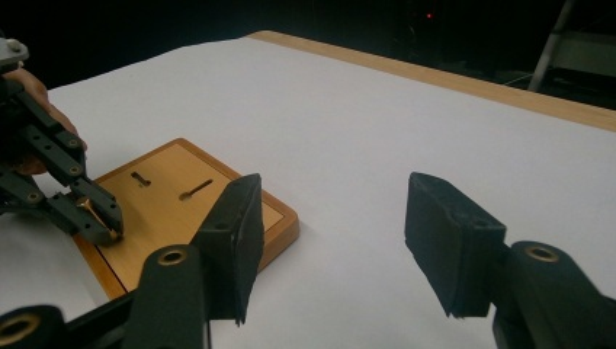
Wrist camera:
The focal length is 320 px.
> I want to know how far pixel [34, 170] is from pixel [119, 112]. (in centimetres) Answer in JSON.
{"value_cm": 20.6}
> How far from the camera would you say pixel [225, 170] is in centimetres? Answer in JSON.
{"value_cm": 26.8}
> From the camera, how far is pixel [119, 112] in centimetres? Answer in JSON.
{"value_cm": 40.5}
